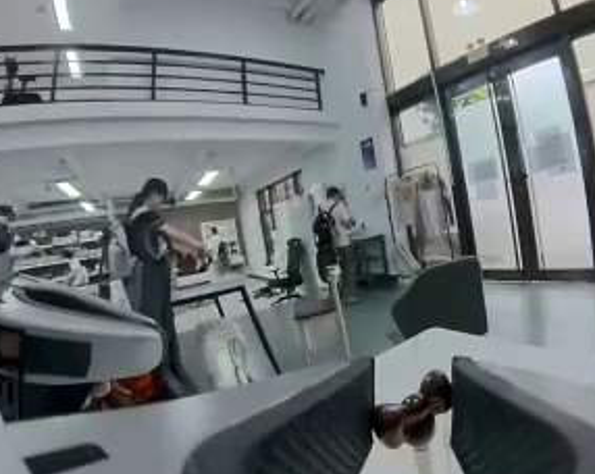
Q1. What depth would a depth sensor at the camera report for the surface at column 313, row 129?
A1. 4.53 metres.

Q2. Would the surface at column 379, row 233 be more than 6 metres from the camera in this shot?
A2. No.

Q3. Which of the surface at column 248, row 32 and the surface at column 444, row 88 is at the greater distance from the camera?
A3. The surface at column 248, row 32.

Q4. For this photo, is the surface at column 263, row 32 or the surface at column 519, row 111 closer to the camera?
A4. The surface at column 519, row 111.

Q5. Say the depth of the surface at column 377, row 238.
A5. 4.16 metres.

